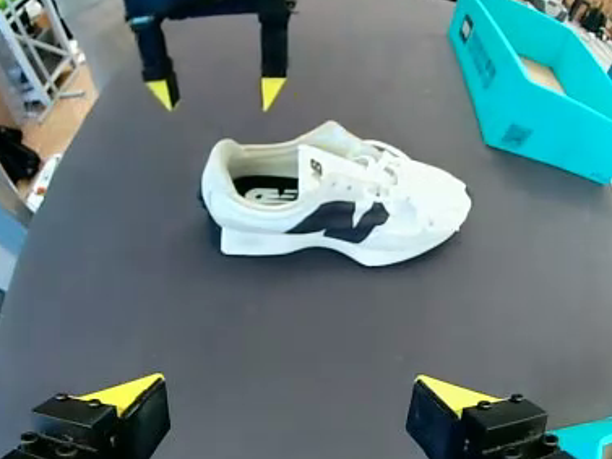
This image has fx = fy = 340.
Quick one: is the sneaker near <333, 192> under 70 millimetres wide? no
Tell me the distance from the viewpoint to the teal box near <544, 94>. About 321 millimetres.
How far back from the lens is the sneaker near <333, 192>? Approximately 293 millimetres.
